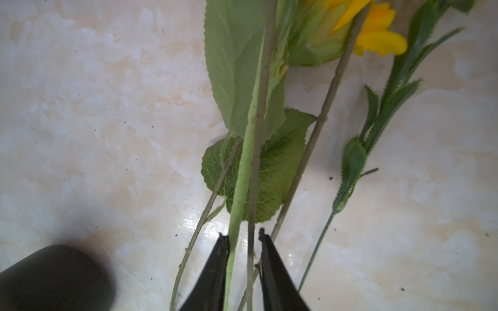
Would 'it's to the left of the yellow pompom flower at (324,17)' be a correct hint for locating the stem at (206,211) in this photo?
Yes.
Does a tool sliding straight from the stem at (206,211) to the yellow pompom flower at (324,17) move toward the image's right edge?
Yes.
